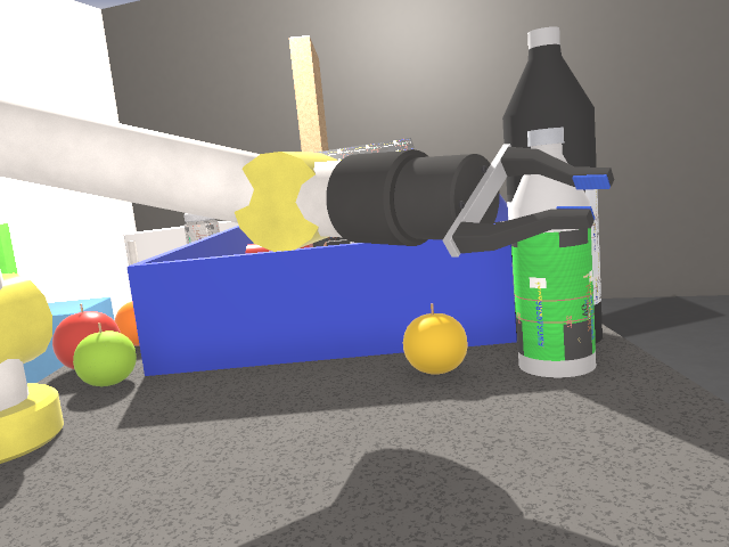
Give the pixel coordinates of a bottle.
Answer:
(553, 277)

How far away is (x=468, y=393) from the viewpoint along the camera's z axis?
50.2 cm

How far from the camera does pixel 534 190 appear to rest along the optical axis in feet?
1.655

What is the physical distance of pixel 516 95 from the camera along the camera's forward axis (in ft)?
1.923

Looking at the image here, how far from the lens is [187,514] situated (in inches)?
14.04

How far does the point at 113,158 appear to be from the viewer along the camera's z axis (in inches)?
17.97

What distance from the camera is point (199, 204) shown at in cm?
48.0

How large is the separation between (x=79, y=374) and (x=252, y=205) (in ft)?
0.922

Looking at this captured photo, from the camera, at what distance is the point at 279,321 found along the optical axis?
2.071ft

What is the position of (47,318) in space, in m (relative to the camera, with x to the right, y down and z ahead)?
(-0.267, 0.038, 0.503)

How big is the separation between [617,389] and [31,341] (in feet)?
1.572

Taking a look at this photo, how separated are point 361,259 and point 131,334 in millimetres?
331

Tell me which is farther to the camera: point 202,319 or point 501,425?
point 202,319

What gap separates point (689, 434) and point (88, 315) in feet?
1.973

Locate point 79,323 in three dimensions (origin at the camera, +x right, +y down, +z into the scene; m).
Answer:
(-0.317, 0.055, 0.663)

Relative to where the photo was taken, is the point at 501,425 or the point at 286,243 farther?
the point at 286,243

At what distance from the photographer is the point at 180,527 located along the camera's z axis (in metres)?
0.344
